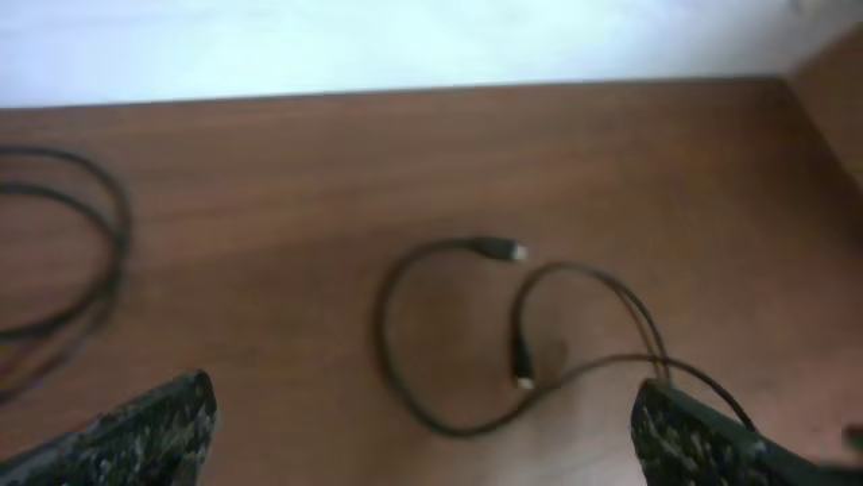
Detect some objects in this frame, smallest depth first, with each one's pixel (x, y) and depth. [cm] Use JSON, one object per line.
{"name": "black USB cable", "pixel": [99, 300], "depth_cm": 30.9}
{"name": "black USB cable", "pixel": [498, 249], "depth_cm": 43.1}

